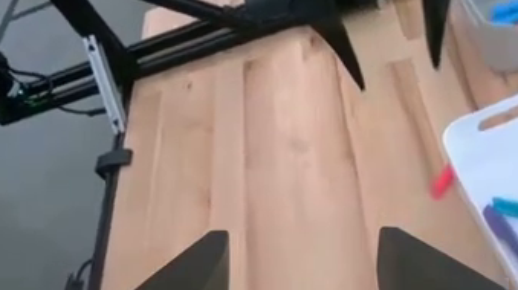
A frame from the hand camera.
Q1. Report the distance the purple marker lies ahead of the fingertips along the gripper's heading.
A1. 32.8 centimeters.

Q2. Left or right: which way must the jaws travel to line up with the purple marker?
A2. Right.

